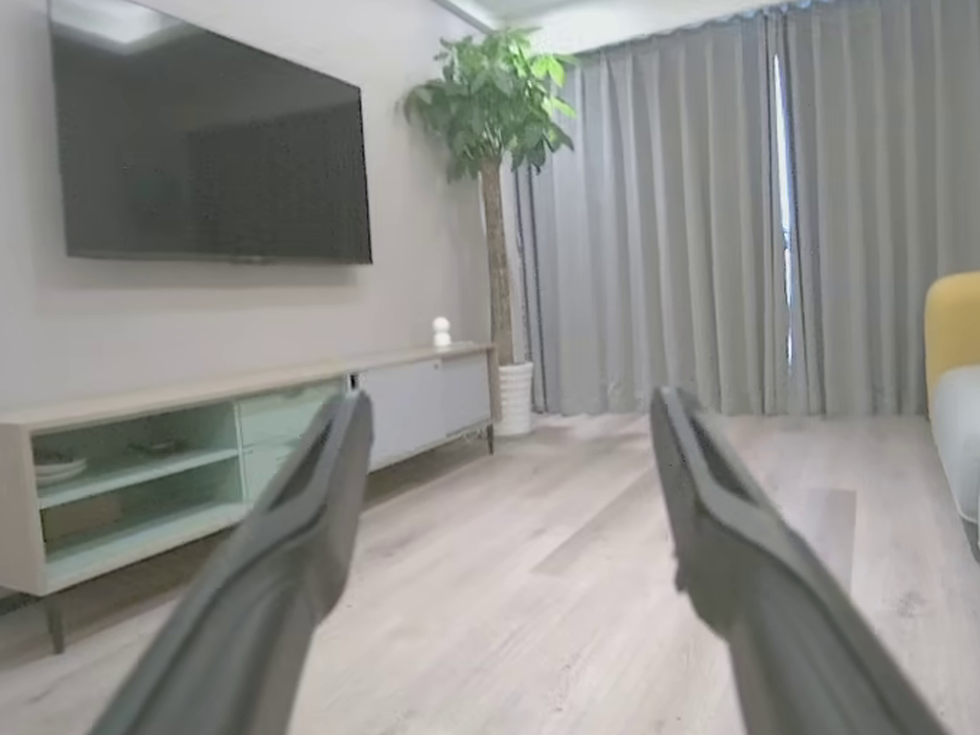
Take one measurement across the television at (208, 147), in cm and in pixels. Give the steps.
Real size ≈ 70.7 cm
Endpoints: (207, 257), (210, 30)
Size in pixels = √((210 − 207)² + (257 − 30)²) = 227 px
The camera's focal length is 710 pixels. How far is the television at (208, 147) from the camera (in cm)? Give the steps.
Depth = focal length × real size / size in pixels = 710 × 70.7 / 227 = 221.1 cm
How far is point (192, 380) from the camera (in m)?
2.17
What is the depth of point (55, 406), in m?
1.73
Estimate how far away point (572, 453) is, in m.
3.01
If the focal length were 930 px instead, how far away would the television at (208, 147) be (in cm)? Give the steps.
Depth = focal length × real size / size in pixels = 930 × 70.7 / 227 = 289.7 cm
